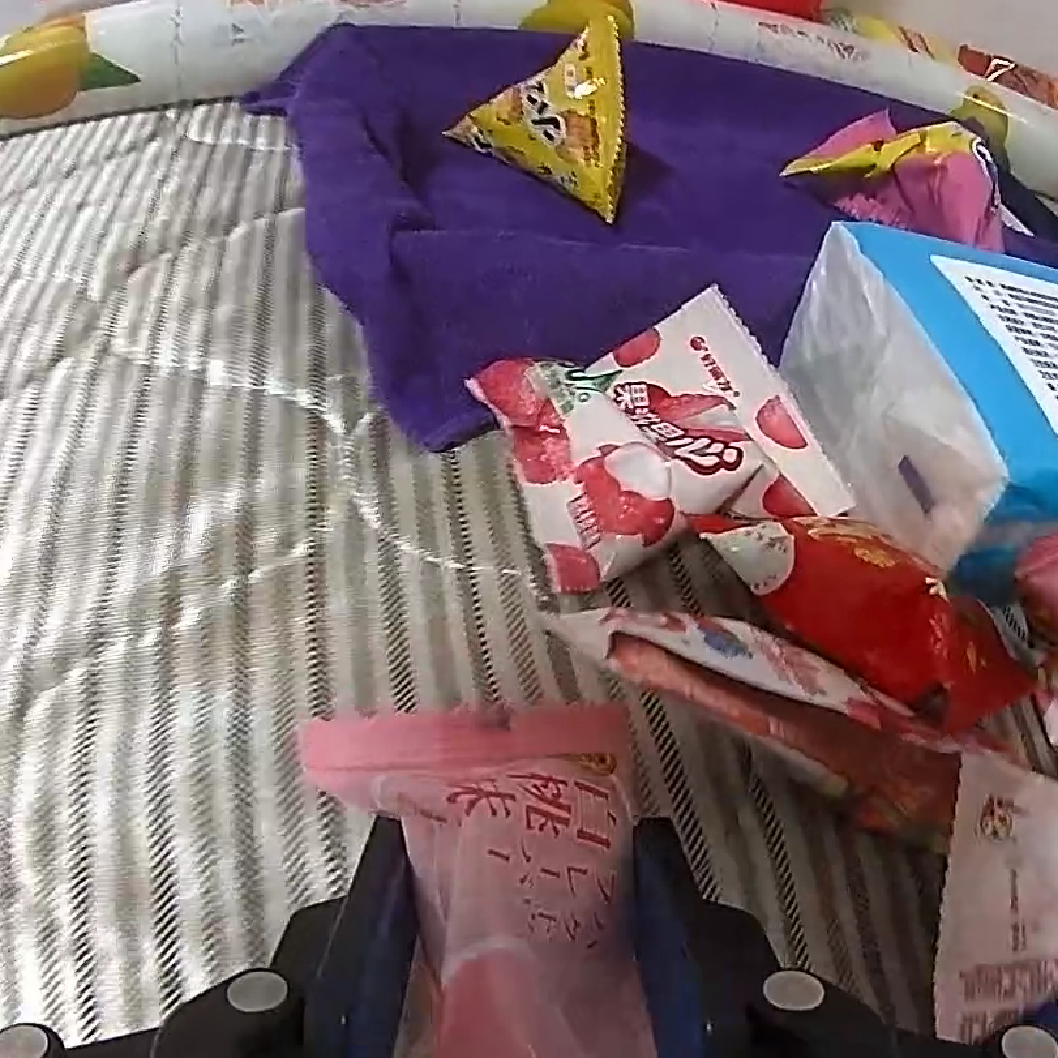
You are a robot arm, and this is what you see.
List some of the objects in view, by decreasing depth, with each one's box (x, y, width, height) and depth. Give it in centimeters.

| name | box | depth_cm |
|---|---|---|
| yellow triangular snack packet | [445, 16, 180, 208] | 22.8 |
| purple cloth | [245, 26, 696, 423] | 17.1 |
| red snack packet | [699, 517, 336, 216] | 13.6 |
| red snack packet | [543, 608, 446, 244] | 13.2 |

